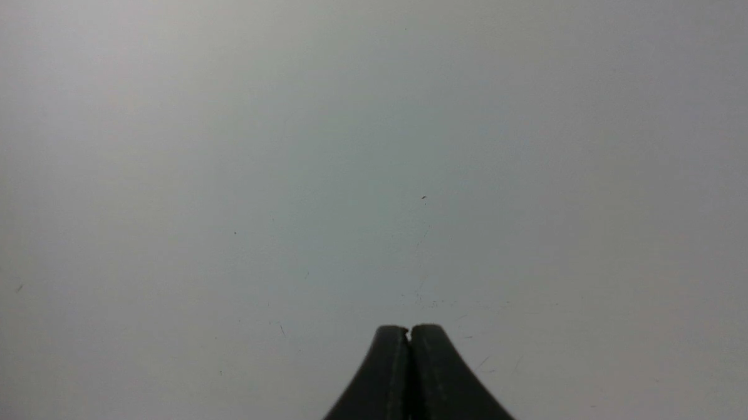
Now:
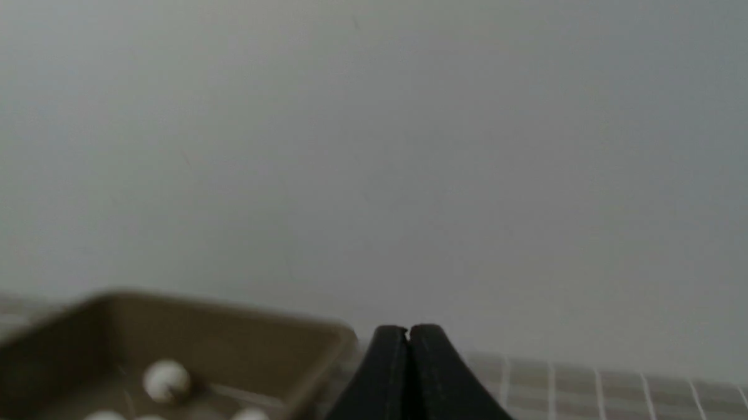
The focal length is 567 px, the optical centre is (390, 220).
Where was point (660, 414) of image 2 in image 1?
out of view
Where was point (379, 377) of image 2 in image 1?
on the gripper
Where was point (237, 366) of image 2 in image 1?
out of view
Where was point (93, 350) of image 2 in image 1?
out of view
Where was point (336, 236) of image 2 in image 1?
hidden
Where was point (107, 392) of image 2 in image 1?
out of view
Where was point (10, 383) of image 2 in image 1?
out of view
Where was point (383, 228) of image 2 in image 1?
hidden
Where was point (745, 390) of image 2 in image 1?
out of view
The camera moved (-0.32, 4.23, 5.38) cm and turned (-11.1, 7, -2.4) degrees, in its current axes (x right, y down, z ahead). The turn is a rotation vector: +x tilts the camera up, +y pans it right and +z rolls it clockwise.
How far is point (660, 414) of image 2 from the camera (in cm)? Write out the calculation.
Match in image 1: out of view, so can't triangulate
Estimated depth ~ 57.2 cm
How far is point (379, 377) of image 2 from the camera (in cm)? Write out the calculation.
Match in image 1: it moves with the camera, so can't triangulate
Estimated depth ~ 9.2 cm
